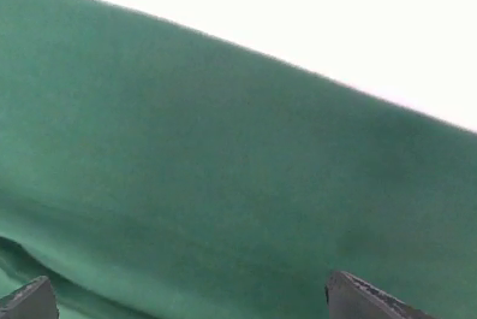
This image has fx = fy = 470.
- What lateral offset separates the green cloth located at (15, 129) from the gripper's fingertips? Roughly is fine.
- About 8 centimetres to the left, I think.
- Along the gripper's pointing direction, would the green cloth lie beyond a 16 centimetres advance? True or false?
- False
